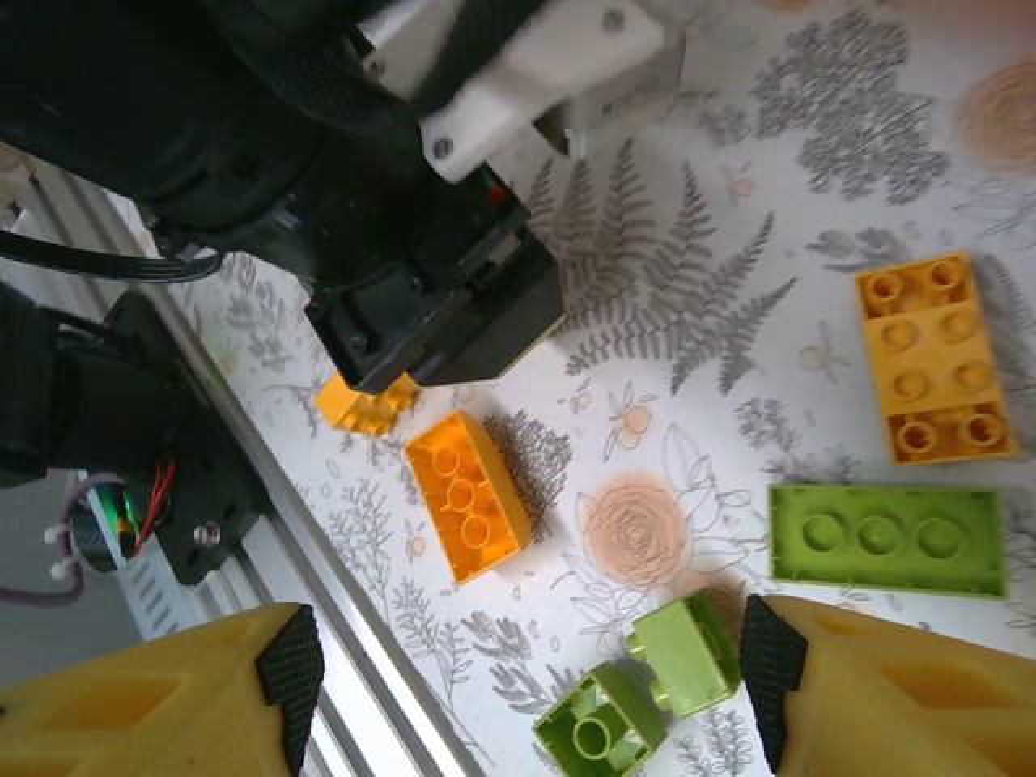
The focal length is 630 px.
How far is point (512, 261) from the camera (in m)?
0.188
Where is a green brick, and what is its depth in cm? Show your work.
Pixel: (933, 541)
Opposite edges: (886, 588), (889, 488)
Size in pixels = sqrt((889 - 886)^2 + (588 - 488)^2) = 100 px
Actual size: about 3.1 cm
Depth = focal length * actual size / size in pixels = 630 * 3.1 / 100 = 19.5 cm
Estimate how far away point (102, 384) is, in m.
0.319
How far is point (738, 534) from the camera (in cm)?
22.4
